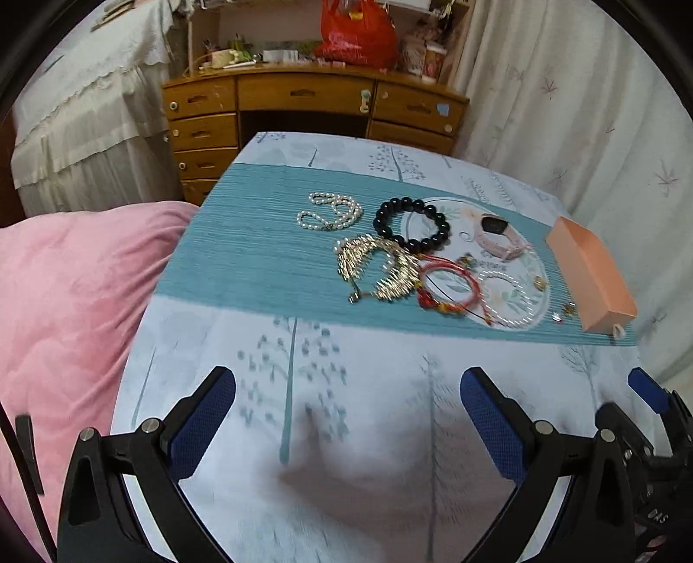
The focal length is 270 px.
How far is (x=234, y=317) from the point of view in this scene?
19.7cm

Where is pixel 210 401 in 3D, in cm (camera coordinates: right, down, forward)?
(-5.1, 4.0, 8.5)

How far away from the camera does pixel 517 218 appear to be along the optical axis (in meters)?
0.344

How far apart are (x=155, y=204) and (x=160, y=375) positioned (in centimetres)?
48.1

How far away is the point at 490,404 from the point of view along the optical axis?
0.263ft

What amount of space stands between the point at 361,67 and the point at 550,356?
109.6 centimetres

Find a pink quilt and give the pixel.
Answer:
(65, 325)

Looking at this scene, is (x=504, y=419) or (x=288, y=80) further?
(x=288, y=80)

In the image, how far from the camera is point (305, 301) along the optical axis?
21.4cm

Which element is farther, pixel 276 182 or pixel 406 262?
pixel 276 182

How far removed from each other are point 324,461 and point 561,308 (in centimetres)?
30.9

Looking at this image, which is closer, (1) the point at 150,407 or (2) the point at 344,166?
(1) the point at 150,407

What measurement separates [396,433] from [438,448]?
0.113ft

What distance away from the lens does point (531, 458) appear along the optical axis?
0.053 metres

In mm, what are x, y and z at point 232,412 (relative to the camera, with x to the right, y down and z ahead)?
(-76, 80, 156)

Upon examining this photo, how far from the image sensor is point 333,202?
28.9cm

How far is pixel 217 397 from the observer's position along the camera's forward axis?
9.1 centimetres

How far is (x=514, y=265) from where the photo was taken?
0.276 metres
